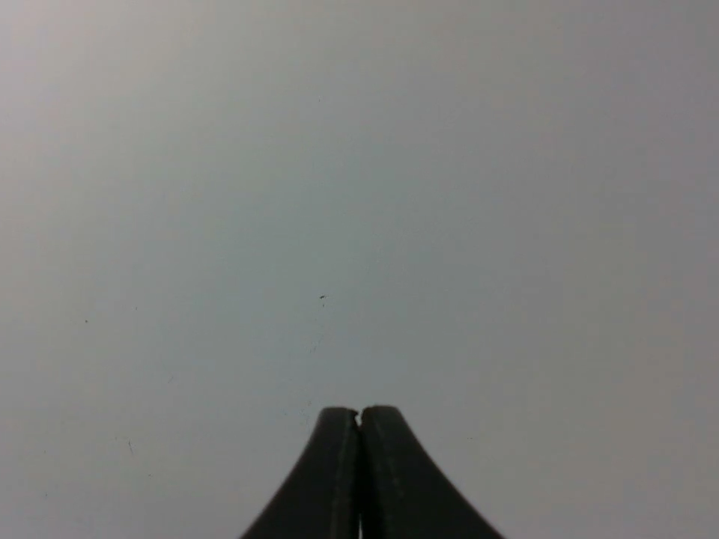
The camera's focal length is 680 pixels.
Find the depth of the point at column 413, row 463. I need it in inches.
3.7 in
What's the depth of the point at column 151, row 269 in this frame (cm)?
64.6 cm
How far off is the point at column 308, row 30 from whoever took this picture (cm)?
60.7 cm
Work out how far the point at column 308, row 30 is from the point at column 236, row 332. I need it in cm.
28.2 cm
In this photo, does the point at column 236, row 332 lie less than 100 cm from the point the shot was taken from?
Yes
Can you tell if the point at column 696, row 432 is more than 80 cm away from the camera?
No
